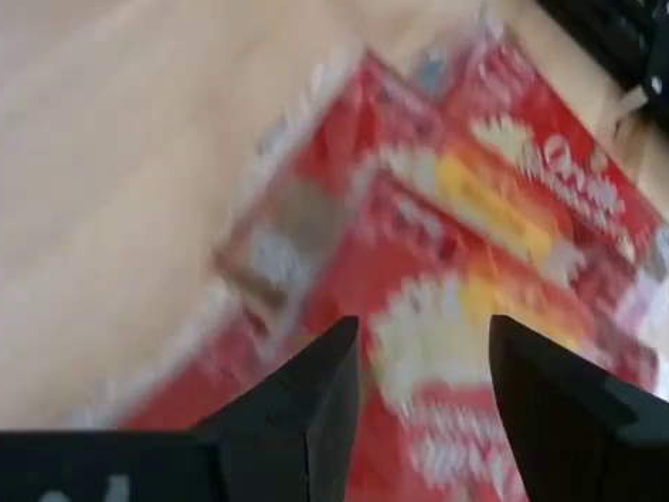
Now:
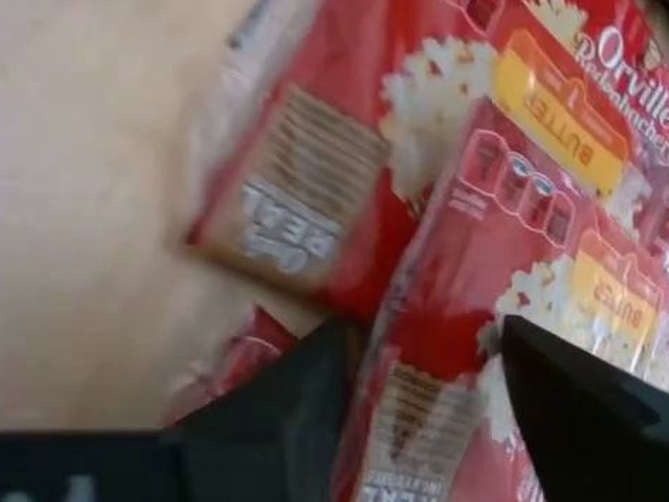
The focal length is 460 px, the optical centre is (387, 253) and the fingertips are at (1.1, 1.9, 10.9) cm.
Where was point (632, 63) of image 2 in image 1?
[582, 166]
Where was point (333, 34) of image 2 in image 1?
[321, 144]
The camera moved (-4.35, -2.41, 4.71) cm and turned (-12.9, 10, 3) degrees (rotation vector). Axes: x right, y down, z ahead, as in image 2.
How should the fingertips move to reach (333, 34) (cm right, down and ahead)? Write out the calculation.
In image 1: (321, 144)
Lens distortion: small
Without the rotation = (321, 144) rotated by (12.9, -10, -3) degrees = (217, 25)
Disparity in x = 217 − 333 = -116 px
Pixels from centre = 217 − 387 = -170 px
Depth = (focal length × move right − pixels from centre × move ahead) ÷ disparity = (460 × (-4.35) − (-170) × 4.71) ÷ (-116) = (-2001 − (-800.7)) ÷ (-116) = -1200.3 ÷ (-116) = 10.3 cm
Right of the camera = (x − centre x) × depth ÷ focal length = (333 − 387) × 10.3 ÷ 460 = -1.2 cm
Down from the camera = (y − centre y) × depth ÷ focal length = (34 − 253) × 10.3 ÷ 460 = -4.9 cm
From the fingertips = (right, down, depth) − fingertips = (-1.2, -4.9, 10.3) − (1.1, 1.9, 10.9) = (-2.3, -6.8, -0.6) cm
Between the fingers? no
